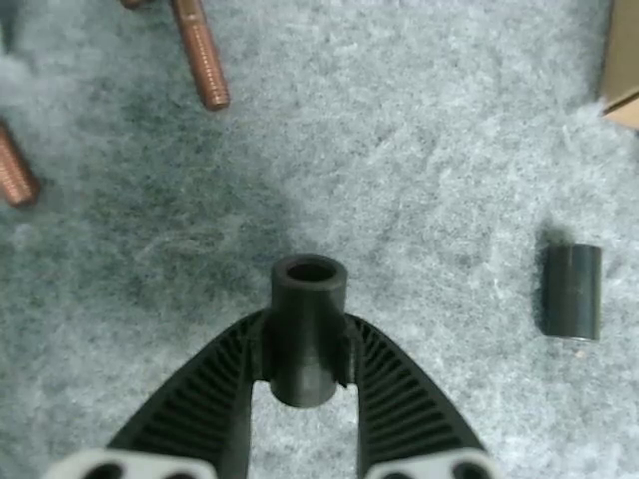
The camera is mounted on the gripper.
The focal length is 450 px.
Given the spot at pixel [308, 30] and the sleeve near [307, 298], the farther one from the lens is the spot at pixel [308, 30].
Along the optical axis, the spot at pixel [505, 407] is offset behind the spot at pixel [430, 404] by 0.069 m.
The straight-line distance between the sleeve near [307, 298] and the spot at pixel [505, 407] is 0.101 m.
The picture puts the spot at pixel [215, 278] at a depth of 0.147 m.
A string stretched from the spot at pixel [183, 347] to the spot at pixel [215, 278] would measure 0.023 m.
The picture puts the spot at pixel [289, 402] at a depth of 0.112 m.
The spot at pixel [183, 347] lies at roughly 0.142 m from the camera.
